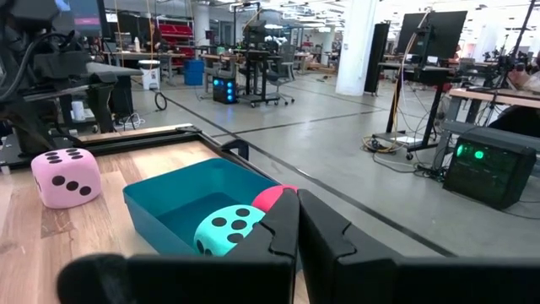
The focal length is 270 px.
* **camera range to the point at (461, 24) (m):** 2.515
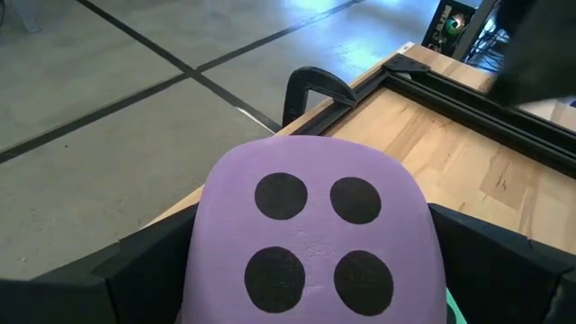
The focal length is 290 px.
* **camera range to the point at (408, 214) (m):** 0.093
